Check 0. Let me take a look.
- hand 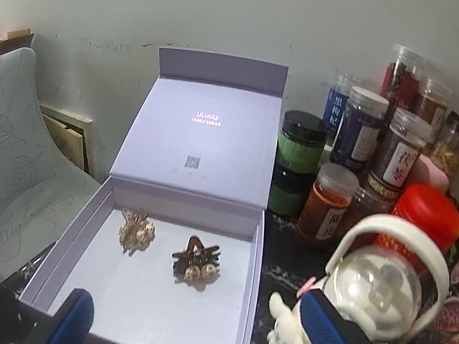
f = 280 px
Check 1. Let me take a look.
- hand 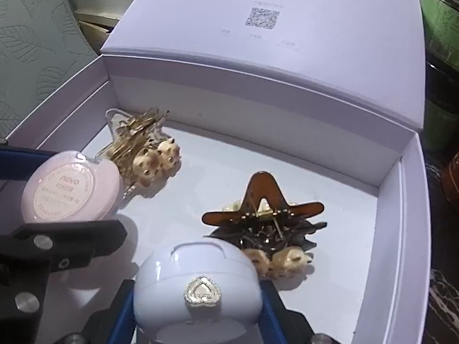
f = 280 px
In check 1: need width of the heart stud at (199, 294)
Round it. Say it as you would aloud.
One centimetre
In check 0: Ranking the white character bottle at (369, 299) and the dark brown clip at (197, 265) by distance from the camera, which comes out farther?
The dark brown clip
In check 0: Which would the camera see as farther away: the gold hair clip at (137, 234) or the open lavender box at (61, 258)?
The gold hair clip
